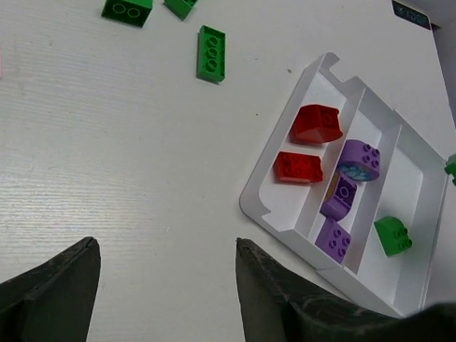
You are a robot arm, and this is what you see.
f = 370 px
Pushed sideways the short way to the frame's border, which border does the purple brick at 333,239 hit, left or right? right
A speaker who always confuses left and right asks for 'the right one' of the purple brick at 333,239 and the green lego at 129,5 in this picture. Which do they actually want, the purple brick at 333,239 or the green lego at 129,5? the green lego
To drag the green lego at 129,5 away from the centre of the photo, which way should it be pulled, left or right? left
